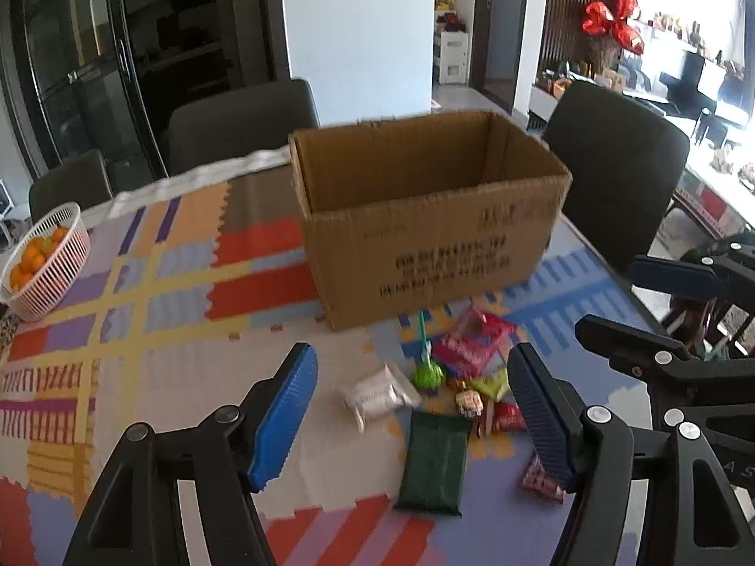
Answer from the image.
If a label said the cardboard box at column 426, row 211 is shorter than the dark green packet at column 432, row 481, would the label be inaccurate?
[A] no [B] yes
[B] yes

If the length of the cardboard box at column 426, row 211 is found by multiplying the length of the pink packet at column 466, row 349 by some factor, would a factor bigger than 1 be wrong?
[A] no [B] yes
[A] no

